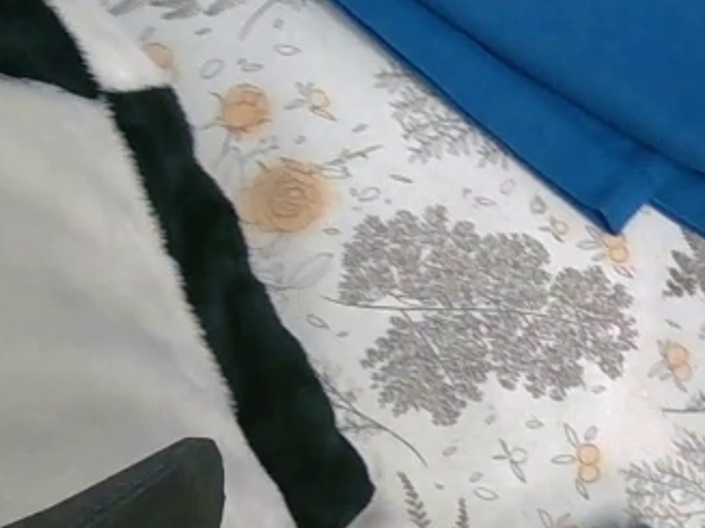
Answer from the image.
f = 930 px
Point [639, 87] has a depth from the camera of 38 cm.
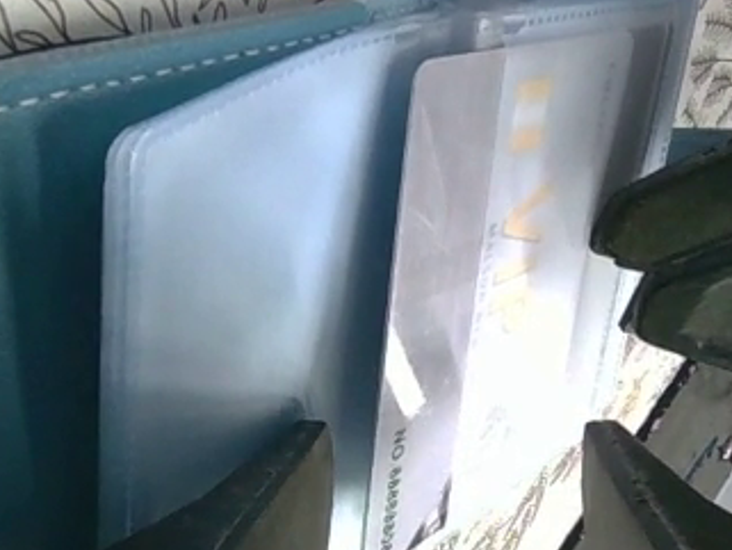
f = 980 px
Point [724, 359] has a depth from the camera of 16 cm.
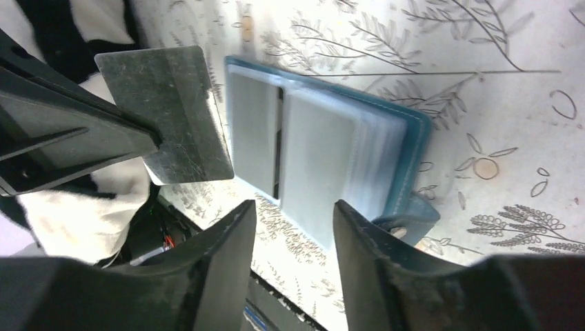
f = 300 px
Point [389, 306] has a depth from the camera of 6 cm.
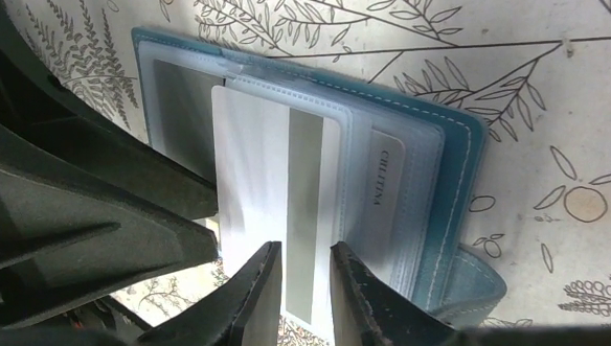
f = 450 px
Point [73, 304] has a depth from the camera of 16 cm.
